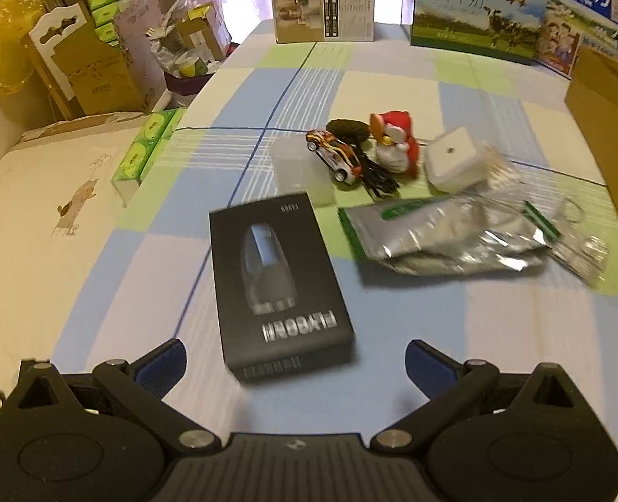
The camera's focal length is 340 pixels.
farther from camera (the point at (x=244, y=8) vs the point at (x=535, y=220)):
point at (x=244, y=8)
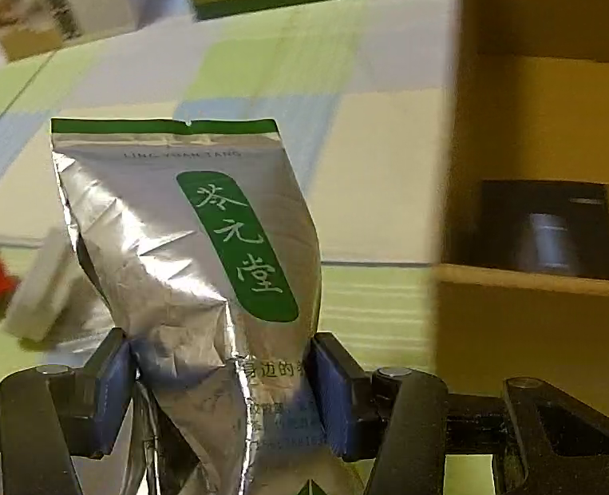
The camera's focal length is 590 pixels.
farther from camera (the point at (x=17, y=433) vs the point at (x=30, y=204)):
point at (x=30, y=204)
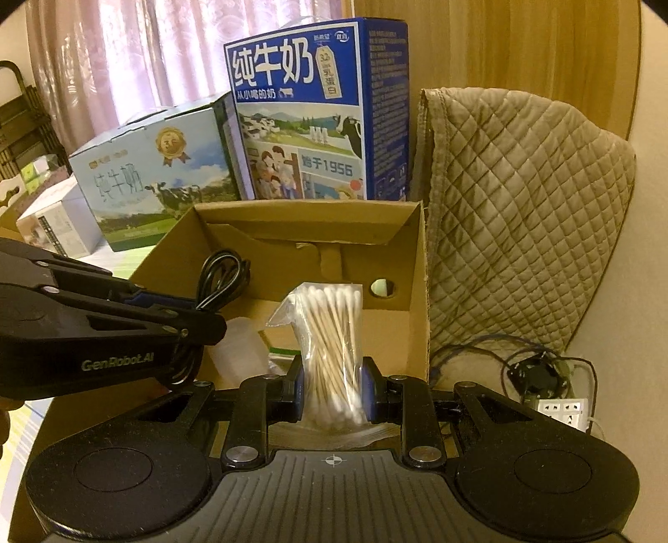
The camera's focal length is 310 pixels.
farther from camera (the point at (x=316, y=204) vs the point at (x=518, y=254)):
point at (x=518, y=254)
